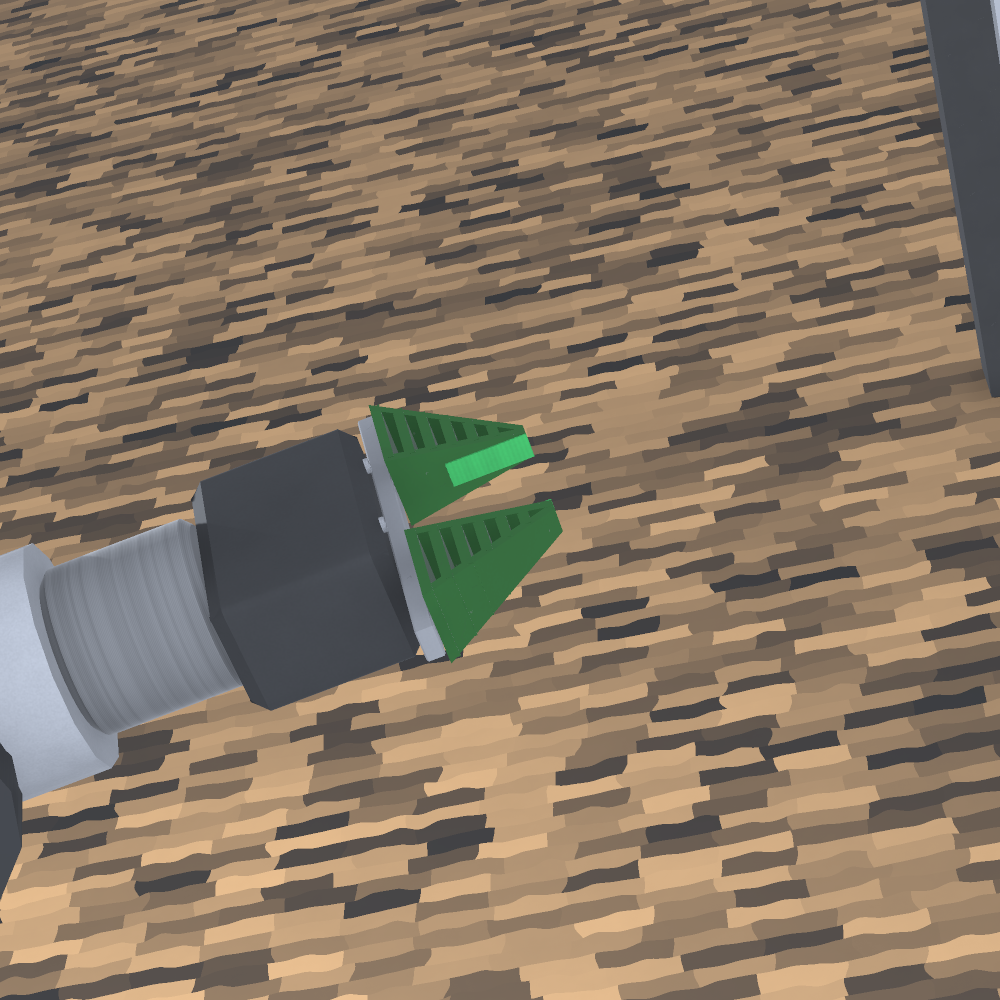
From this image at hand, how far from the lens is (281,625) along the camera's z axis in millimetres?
728

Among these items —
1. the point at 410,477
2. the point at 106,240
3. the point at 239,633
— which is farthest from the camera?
the point at 106,240

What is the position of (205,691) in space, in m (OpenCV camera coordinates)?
(-0.091, 0.059, 0.752)

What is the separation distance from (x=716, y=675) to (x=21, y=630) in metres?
1.68

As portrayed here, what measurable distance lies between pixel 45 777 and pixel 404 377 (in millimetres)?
2254

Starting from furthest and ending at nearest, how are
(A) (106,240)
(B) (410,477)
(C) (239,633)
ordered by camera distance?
1. (A) (106,240)
2. (B) (410,477)
3. (C) (239,633)

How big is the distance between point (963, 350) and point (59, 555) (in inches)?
42.21

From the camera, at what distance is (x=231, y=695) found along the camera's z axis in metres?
2.54

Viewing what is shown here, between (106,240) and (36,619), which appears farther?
(106,240)

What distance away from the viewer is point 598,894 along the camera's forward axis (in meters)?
2.16

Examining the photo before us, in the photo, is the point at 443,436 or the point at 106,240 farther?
the point at 106,240

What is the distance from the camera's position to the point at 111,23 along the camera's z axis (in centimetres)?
425.0

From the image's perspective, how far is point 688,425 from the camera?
2740mm

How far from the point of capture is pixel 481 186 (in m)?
3.36

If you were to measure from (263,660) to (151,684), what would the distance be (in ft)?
0.12

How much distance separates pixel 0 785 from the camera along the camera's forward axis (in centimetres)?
72.0

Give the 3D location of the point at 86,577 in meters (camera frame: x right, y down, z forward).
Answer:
(-0.127, 0.024, 0.746)

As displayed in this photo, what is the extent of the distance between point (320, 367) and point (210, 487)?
7.531 ft

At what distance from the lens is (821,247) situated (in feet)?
9.81

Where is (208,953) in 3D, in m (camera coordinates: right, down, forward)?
(-0.267, 0.416, 2.223)

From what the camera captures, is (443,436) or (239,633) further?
(443,436)

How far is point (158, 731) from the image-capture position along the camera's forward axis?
252.1 centimetres

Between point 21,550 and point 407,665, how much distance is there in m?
1.76
